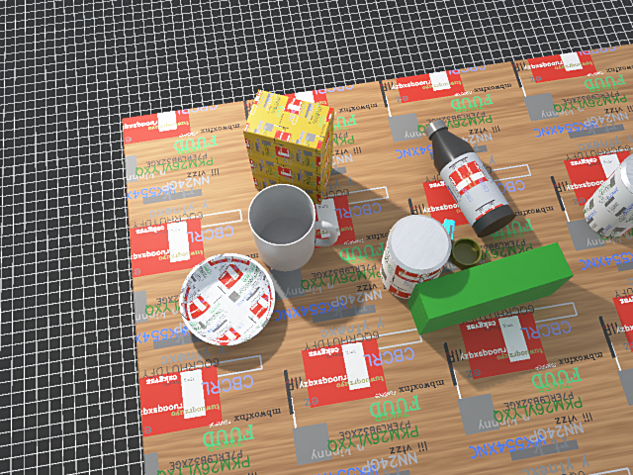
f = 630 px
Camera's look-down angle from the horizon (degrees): 68
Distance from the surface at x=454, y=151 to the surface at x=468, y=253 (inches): 5.4
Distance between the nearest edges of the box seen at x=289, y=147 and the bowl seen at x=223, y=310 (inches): 4.3
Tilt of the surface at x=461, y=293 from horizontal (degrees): 0
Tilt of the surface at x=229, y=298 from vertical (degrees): 90
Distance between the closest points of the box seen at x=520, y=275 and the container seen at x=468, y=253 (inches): 0.8
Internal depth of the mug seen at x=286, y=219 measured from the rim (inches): 3.7
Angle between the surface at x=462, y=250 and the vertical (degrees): 90
